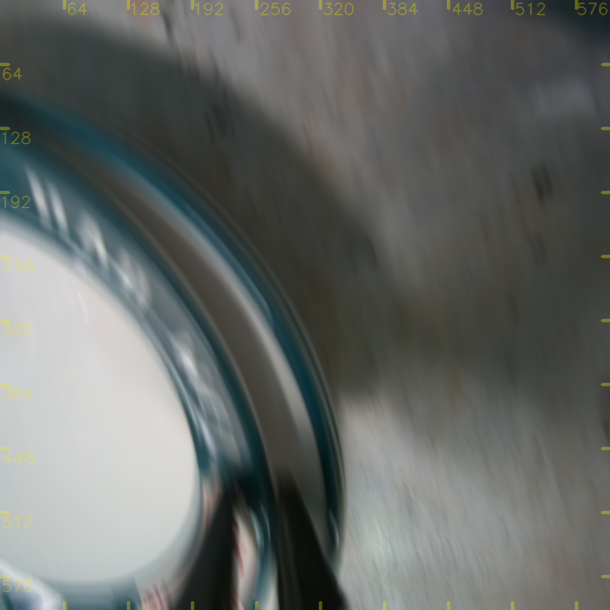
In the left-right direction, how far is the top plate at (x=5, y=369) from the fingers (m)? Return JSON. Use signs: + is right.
{"right_m": -0.083}

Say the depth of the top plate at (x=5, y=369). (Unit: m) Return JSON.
{"result_m": 0.116}

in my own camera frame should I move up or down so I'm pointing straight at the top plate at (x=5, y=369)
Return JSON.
{"result": "up"}

